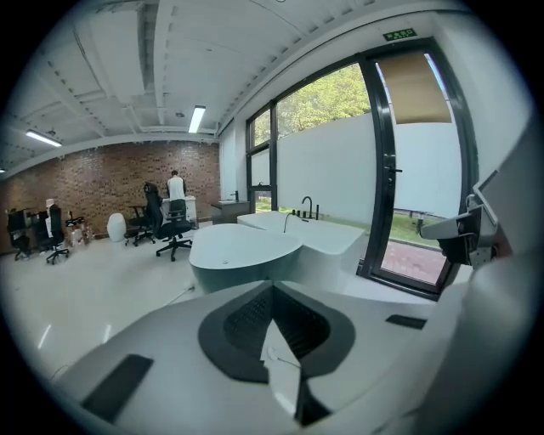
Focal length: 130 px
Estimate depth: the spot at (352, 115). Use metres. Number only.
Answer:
1.32
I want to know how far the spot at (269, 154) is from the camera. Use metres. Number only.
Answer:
2.66
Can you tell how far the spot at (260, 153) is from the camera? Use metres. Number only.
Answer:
3.07
